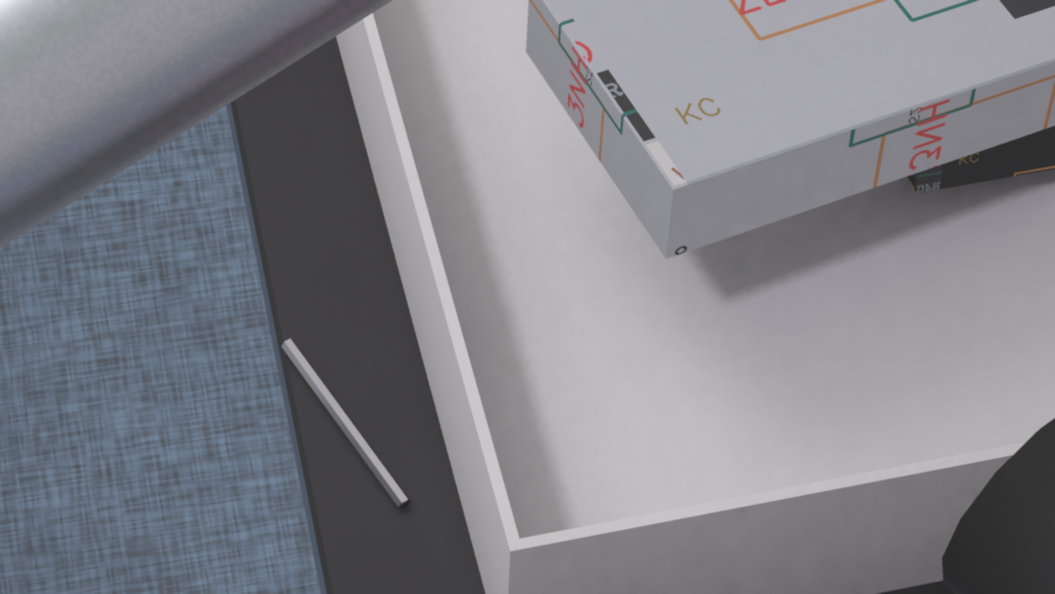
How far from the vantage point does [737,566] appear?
1046mm

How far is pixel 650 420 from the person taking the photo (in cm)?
112.1

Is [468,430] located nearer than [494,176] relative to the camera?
Yes

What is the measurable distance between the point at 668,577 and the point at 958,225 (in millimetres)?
216

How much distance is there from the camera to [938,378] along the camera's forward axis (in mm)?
1136

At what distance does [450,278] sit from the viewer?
115.6 centimetres

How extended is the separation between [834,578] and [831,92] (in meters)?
0.169

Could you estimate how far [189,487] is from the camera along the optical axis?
205.2 cm

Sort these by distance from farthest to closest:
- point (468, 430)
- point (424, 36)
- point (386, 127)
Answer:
1. point (424, 36)
2. point (386, 127)
3. point (468, 430)

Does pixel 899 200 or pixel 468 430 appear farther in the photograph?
pixel 899 200

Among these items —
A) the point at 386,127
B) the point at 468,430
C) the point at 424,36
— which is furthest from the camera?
the point at 424,36

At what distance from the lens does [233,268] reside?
85.01 inches

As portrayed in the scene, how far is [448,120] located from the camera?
47.29 inches

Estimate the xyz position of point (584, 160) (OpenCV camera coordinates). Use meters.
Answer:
(0.022, -0.052, 1.191)

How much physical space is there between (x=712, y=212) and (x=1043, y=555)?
0.875 feet

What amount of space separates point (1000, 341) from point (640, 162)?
0.164 meters

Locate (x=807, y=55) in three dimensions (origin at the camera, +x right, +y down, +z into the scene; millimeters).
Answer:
(99, -85, 1101)

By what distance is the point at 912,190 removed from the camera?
1.187 meters

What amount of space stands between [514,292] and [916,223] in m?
0.156

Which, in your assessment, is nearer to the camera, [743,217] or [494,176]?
[743,217]

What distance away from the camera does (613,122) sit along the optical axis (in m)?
1.088

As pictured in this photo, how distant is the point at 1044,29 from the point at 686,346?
17.2 cm

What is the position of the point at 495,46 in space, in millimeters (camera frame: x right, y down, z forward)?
(-12, -98, 1224)
